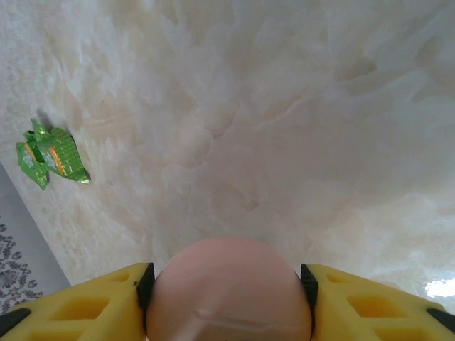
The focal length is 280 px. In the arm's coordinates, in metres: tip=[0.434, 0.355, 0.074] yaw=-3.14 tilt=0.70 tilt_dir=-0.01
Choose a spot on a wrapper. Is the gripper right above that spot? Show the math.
Wrapper: at (51, 155)
Spot straight below the gripper: (229, 279)
Offset right in the picture ≈ -0.253 m
Offset up in the picture ≈ -0.030 m, ignoring height (the point only appears above the landing spot because of the viewpoint)
Picture right, in the arm's axes = (cos(yaw), sin(yaw)) = (cos(-3.14), sin(-3.14)) = (-1.000, -0.002)
Picture up, in the arm's axes = (-sin(yaw), cos(yaw)) = (0.002, -1.000)
Move = offset right × picture right + offset up × picture up = -0.253 × (-1.000, -0.002) + (-0.030) × (0.002, -1.000) = (0.253, 0.031) m
Goal = tip + move = (0.434, 0.355) + (0.253, 0.031) = (0.687, 0.386) m
Length of the move = √(0.253² + 0.031²) = 0.255 m
Lined up (within 0.02 m)? 0.255 ≥ 0.02, so no
